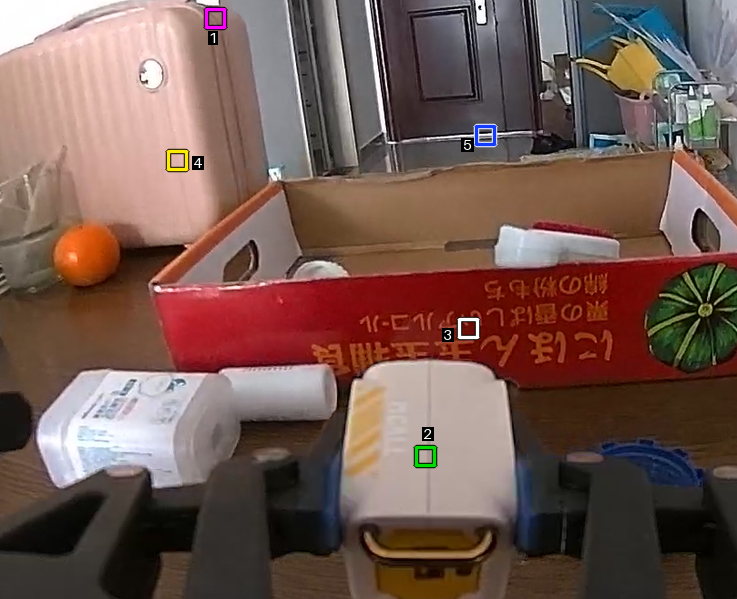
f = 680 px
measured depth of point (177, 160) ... 61.1 cm.
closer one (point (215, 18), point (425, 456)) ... Point (425, 456).
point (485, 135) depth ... 480.2 cm.
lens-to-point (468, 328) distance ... 33.1 cm.
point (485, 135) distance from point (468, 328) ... 470.0 cm.
